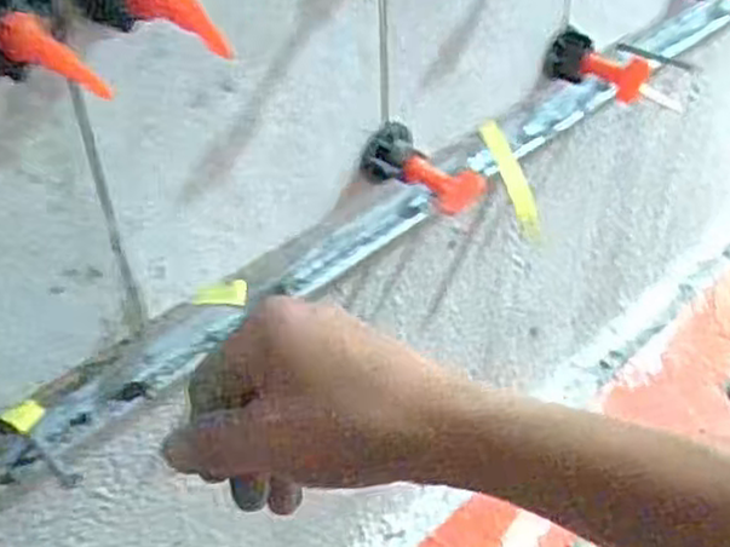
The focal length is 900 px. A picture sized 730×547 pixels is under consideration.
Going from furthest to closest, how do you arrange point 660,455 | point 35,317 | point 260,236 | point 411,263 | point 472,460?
1. point 411,263
2. point 260,236
3. point 35,317
4. point 472,460
5. point 660,455

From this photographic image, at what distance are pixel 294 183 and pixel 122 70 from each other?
0.113m

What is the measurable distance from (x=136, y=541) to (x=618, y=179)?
47.6 cm

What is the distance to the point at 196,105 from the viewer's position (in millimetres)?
360

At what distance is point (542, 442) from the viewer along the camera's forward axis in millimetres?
304

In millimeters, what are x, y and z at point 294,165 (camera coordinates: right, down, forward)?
(-32, -50, 416)

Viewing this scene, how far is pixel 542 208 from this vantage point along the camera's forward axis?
0.667m

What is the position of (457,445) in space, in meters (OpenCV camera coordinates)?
(0.032, 0.061, 0.315)

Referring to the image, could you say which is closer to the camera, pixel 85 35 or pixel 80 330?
pixel 85 35

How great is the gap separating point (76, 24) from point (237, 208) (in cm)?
11.7

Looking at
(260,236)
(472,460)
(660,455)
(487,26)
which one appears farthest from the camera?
(487,26)

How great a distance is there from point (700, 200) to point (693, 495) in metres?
0.693

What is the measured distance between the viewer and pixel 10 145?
0.310 metres

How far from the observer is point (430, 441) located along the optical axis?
31.8 cm

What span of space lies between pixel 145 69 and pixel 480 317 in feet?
1.279

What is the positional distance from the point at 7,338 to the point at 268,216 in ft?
0.416

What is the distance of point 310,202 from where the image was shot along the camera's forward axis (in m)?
0.436

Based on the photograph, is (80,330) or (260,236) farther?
(260,236)

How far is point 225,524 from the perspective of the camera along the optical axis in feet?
1.833

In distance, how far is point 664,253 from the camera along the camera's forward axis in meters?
0.910

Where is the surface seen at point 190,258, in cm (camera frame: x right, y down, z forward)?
(-7.6, -0.7, 39.6)

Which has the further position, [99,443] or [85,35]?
[99,443]

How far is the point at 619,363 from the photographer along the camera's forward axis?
87.7cm
